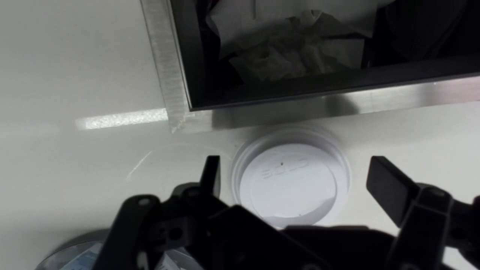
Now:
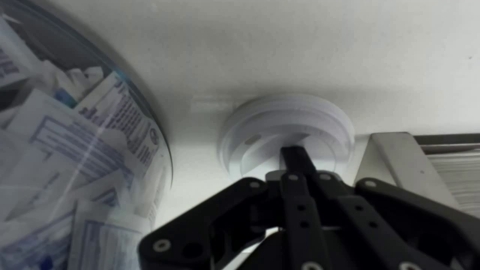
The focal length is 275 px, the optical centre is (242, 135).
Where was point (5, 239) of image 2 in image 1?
out of view
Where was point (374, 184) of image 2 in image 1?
on the gripper
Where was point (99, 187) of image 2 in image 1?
out of view
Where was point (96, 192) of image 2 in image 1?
out of view
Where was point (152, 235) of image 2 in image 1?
on the gripper
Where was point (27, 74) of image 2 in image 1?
out of view
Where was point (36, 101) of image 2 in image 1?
out of view
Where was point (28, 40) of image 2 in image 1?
out of view
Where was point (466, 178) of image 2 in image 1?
out of view
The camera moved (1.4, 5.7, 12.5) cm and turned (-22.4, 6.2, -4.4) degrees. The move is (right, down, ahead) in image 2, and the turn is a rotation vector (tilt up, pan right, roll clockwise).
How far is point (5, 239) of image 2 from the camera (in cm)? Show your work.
Same point in image 1: out of view, so can't triangulate
Depth by eye ≈ 7.4 cm
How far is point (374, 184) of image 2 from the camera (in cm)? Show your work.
Same point in image 1: it moves with the camera, so can't triangulate
Depth by eye ≈ 11.8 cm
